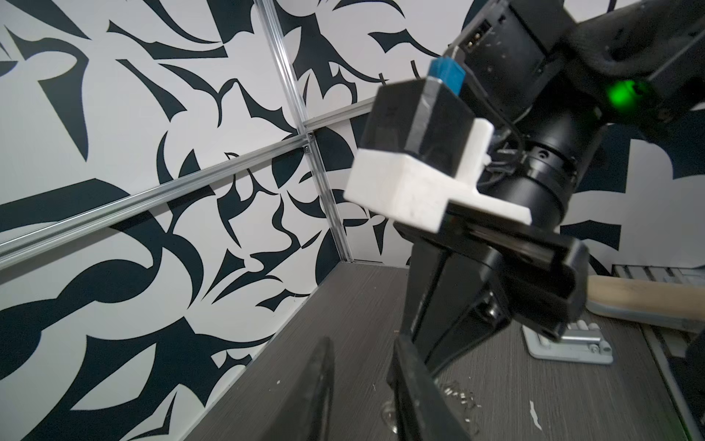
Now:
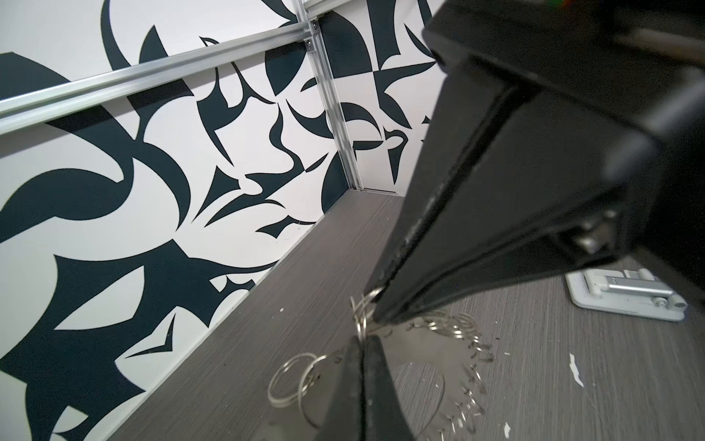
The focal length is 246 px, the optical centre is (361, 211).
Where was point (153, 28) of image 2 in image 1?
[192, 151]
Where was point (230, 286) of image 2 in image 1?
[228, 362]
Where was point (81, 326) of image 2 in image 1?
[93, 406]
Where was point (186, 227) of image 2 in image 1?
[196, 305]
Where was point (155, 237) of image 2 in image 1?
[169, 315]
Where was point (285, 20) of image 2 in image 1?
[288, 133]
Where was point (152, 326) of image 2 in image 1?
[154, 406]
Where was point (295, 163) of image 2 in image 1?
[293, 241]
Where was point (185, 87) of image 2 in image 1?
[209, 189]
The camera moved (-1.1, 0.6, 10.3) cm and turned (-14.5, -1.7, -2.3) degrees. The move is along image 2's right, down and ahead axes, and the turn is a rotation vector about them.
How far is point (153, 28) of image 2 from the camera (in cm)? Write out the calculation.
Same point in image 1: (192, 151)
Lens distortion: small, but non-square pixels can throw off triangulation
Estimated depth ≈ 39.3 cm
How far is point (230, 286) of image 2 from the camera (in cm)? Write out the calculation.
Same point in image 1: (228, 362)
Lens distortion: small, but non-square pixels can throw off triangulation
Estimated depth ≈ 54.8 cm
